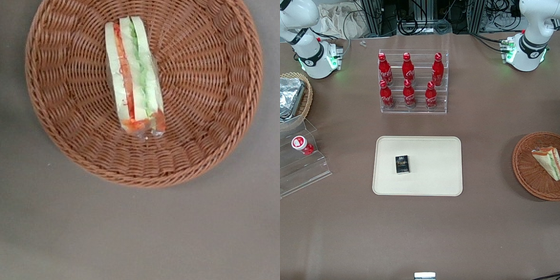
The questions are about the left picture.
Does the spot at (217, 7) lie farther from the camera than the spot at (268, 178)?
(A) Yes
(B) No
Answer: (B) No
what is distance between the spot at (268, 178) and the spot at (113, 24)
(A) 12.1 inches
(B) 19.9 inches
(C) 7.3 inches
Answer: (A) 12.1 inches
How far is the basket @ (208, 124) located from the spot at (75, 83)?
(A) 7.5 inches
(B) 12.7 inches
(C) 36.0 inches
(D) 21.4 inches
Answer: (A) 7.5 inches
